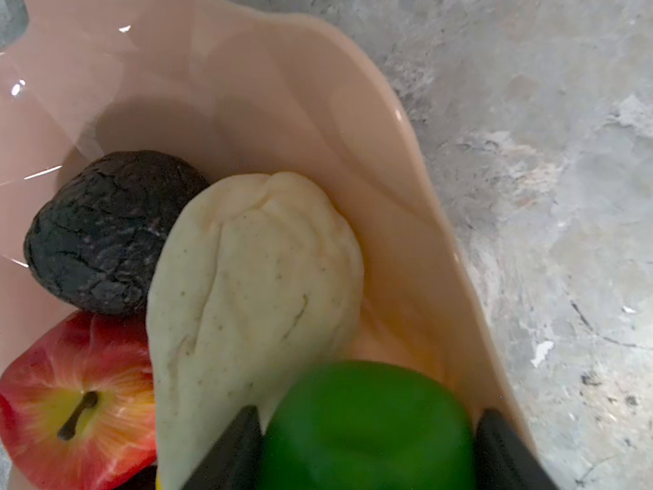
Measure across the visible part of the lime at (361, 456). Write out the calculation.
Actual span ~ 4.1 cm
Endpoints: (262, 456), (473, 456)
Span in the image = 473 - 262 = 211 px
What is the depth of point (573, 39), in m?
0.129
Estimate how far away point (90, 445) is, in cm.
14.7
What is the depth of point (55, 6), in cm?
13.5
